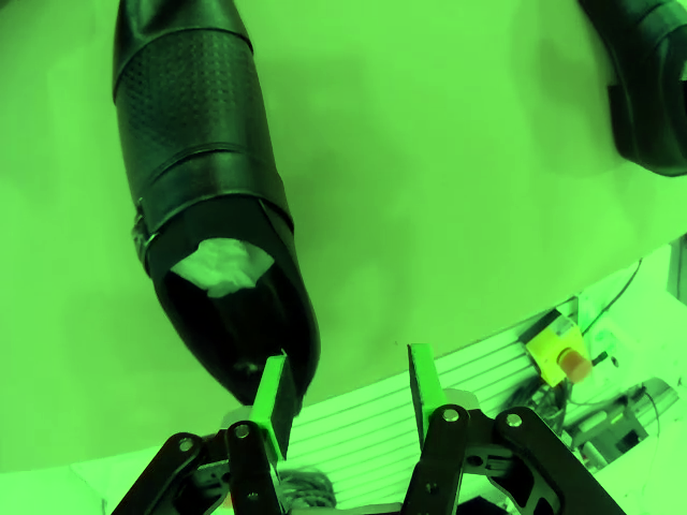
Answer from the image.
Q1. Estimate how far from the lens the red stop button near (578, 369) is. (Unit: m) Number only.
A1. 0.436

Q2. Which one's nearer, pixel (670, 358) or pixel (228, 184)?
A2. pixel (228, 184)

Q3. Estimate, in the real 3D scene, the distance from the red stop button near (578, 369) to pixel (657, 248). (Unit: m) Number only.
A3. 0.189

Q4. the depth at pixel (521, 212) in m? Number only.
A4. 0.286

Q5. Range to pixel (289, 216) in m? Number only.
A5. 0.183

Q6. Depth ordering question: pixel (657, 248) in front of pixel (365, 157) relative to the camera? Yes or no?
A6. no

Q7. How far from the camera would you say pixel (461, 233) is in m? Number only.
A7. 0.282

